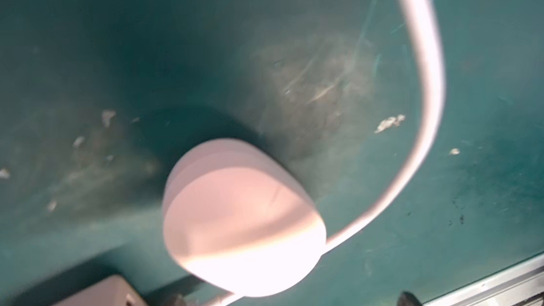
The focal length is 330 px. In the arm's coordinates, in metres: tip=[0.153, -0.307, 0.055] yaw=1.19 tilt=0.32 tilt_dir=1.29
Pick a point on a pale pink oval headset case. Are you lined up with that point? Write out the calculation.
Pale pink oval headset case: at (241, 217)
Where the gripper would land: (278, 265)
Error right in the picture: about -0.010 m
Error up in the picture: about 0.017 m
Picture right, in the arm's axes = (cos(yaw), sin(yaw)) = (cos(1.19), sin(1.19)) = (0.372, 0.928)
Picture up, in the arm's axes = (-sin(yaw), cos(yaw)) = (-0.928, 0.372)
Move = error right * picture right + error up * picture up = -0.010 * (0.372, 0.928) + 0.017 * (-0.928, 0.372) = (-0.019, -0.003) m
Goal = tip + move = (0.153, -0.307) + (-0.019, -0.003) = (0.134, -0.310) m
Distance to move = sqrt((-0.019)^2 + (-0.003)^2) = 0.019 m
Lined up (within 0.02 m)? 0.019 < 0.02, so yes
